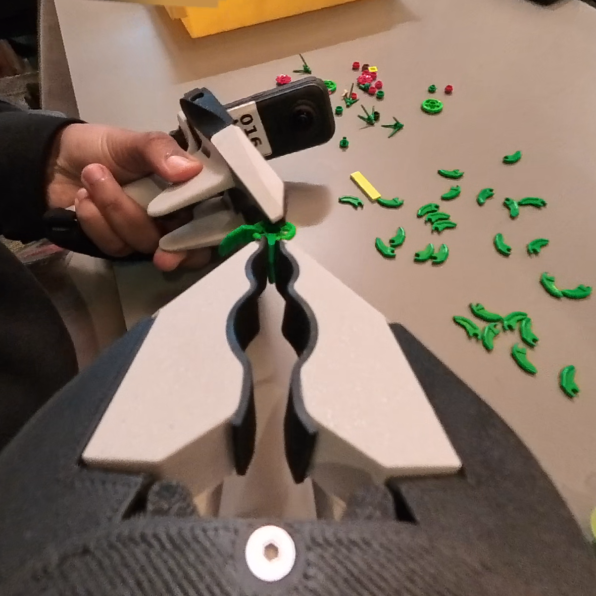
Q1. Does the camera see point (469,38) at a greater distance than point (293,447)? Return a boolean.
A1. True

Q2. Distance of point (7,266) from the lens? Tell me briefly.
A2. Depth: 23 cm.

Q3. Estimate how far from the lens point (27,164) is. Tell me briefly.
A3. Around 25 cm.

